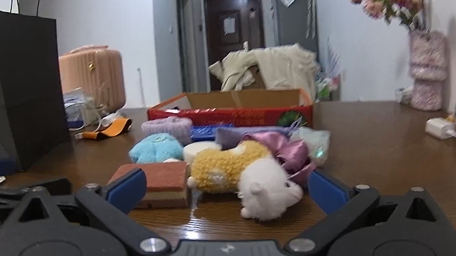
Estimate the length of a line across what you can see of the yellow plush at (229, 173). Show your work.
Actual span ≈ 5.1 cm
Edge pixels: (225, 150), (233, 191)
Span in pixels = √((233 - 225)² + (191 - 150)²) = 42 px
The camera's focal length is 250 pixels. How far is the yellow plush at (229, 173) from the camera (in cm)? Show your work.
Distance from the camera = focal length · actual span / span in pixels = 250 · 5.1 / 42 = 30.4 cm
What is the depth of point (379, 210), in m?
0.075
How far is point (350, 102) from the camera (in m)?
0.757
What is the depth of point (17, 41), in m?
0.377
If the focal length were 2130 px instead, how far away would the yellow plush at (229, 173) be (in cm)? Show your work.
Distance from the camera = focal length · actual span / span in pixels = 2130 · 5.1 / 42 = 258.6 cm
